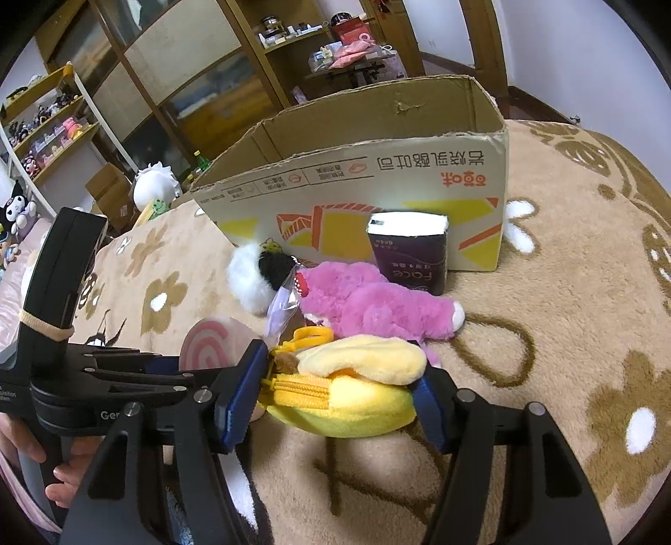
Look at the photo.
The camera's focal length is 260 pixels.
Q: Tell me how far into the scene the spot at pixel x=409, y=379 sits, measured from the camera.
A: About 3.5 inches.
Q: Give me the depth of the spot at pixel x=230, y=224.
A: Close to 8.6 inches.
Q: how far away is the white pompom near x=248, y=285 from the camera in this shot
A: 8.2 inches or so.
